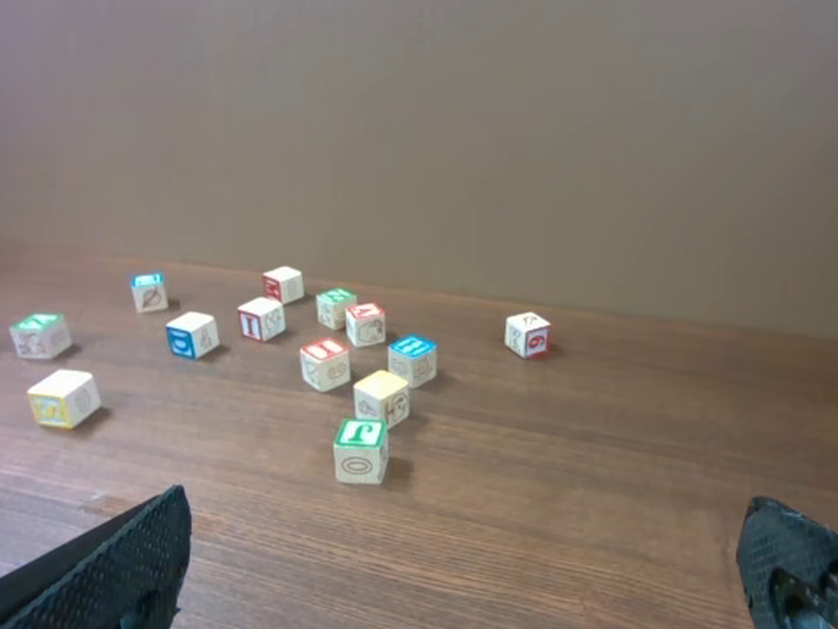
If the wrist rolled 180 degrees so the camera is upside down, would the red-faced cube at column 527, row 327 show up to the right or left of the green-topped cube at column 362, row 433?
Left.
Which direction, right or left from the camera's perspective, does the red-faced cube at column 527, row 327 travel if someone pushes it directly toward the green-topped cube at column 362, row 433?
Left.
